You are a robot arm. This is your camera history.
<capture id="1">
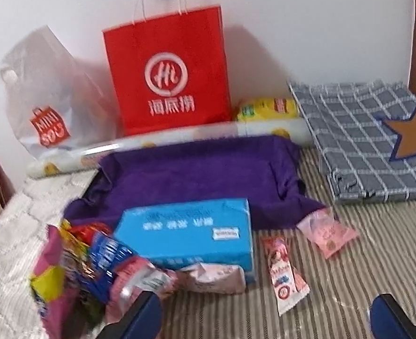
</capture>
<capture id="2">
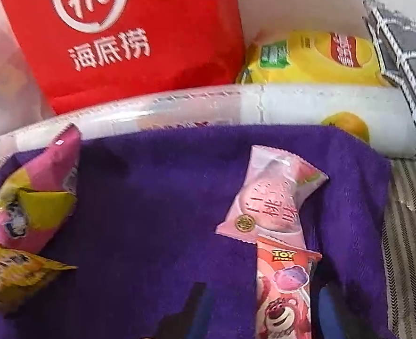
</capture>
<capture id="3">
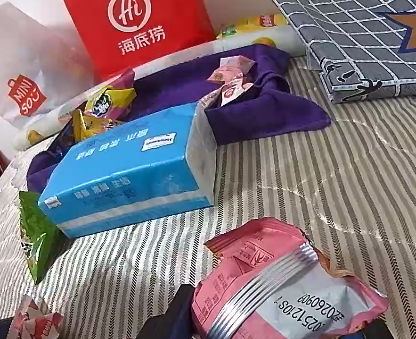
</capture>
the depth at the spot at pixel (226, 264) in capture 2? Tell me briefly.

Approximately 6.6 in.

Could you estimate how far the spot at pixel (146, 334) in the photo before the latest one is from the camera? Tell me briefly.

That's 5.8 in.

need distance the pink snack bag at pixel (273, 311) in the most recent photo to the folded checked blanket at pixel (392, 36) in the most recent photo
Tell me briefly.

Roughly 16.0 in.

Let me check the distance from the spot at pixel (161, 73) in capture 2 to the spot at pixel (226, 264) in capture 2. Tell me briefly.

7.0 in

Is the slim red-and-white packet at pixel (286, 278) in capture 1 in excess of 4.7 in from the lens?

yep

